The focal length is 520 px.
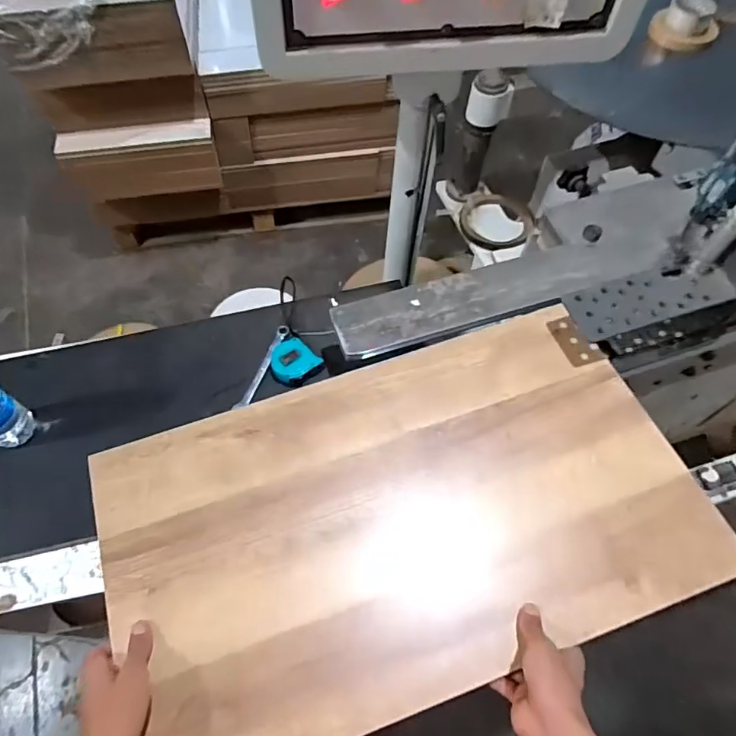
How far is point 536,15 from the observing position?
56.6 centimetres

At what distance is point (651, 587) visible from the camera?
57.0cm

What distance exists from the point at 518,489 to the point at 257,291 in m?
1.348

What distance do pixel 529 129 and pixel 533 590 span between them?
1912 mm

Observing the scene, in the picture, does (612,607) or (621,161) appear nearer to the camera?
(612,607)

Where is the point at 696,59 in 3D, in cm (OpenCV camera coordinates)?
(66.8, -62.7, 113.2)

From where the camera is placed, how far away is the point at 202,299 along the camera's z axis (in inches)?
74.47

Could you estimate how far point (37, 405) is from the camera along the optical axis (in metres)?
0.743

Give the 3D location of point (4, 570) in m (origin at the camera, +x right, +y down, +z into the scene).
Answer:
(-0.485, 0.270, 0.647)

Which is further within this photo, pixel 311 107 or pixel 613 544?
pixel 311 107

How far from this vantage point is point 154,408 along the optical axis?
0.774 metres

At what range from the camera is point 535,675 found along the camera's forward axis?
470 mm

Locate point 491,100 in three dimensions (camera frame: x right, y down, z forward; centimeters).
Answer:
(25.8, -56.0, 113.7)

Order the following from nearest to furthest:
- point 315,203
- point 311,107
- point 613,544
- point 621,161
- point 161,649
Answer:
point 161,649 → point 613,544 → point 621,161 → point 311,107 → point 315,203

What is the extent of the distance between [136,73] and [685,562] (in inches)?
63.34

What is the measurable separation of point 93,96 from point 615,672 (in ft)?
6.834

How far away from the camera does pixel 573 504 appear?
0.617 meters

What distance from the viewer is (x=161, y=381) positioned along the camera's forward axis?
2.562 feet

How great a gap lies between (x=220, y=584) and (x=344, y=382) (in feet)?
0.965

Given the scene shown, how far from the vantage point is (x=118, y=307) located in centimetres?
199.0

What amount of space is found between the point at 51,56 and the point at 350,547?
143.2 cm

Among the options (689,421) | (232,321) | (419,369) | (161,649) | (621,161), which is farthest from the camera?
(621,161)

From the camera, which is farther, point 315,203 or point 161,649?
point 315,203
